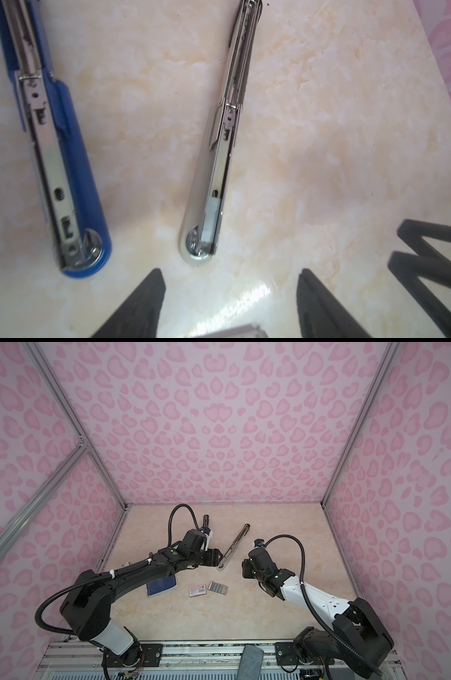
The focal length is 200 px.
[request] Along the tool's up/down axis, how far is the grey stapler at (222, 142) from the gripper's pointing line (mm)?
[reply] 16 up
[request] For alignment with the grey stapler at (222, 142), what lateral step should the arm take (mm)?
[reply] 4 to the left
[request] how much further forward from the jaw tips to the grey stapler at (222, 142)
Give it in mm.
[reply] 129
